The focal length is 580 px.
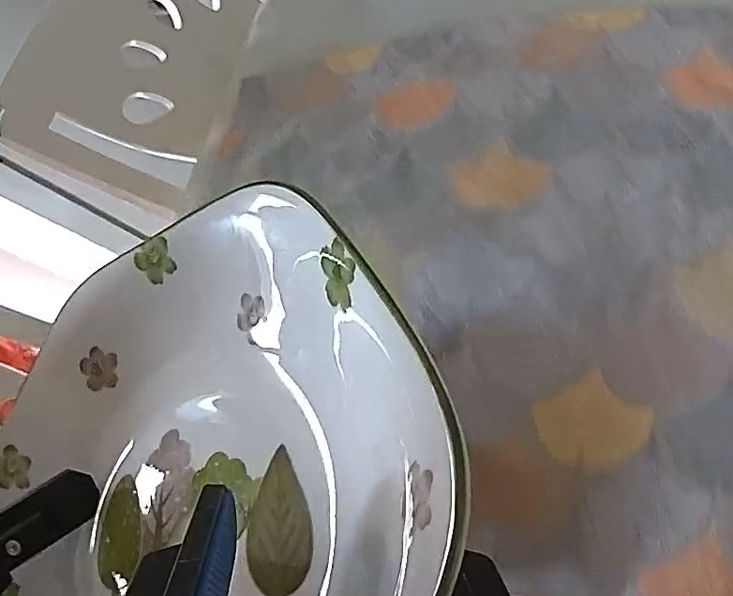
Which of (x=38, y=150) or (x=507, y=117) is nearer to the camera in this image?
(x=507, y=117)

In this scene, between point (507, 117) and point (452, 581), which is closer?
point (452, 581)

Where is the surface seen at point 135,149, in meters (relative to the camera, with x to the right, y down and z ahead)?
(-0.217, -0.147, 0.512)

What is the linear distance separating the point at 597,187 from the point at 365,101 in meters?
0.167

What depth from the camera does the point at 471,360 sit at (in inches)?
9.58

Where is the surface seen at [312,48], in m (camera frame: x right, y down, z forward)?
(-0.037, -0.195, 0.419)

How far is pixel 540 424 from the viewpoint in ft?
0.709

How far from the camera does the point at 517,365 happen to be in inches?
9.14

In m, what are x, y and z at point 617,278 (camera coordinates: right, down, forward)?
(0.104, -0.010, 0.225)

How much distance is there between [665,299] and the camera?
0.211 metres

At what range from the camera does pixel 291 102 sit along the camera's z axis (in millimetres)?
397

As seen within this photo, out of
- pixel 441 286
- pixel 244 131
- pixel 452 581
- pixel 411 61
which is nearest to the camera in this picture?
pixel 452 581

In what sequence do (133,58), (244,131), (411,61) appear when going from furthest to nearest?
(133,58)
(244,131)
(411,61)

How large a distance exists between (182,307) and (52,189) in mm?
903

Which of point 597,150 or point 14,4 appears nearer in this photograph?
point 597,150

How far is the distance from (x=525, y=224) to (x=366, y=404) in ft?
0.581

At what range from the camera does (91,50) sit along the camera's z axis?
48.4 cm

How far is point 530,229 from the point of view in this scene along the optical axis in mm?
256

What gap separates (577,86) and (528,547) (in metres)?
0.224

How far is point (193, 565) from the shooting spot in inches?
3.10

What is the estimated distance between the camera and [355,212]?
316mm

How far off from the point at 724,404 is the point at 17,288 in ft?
5.452
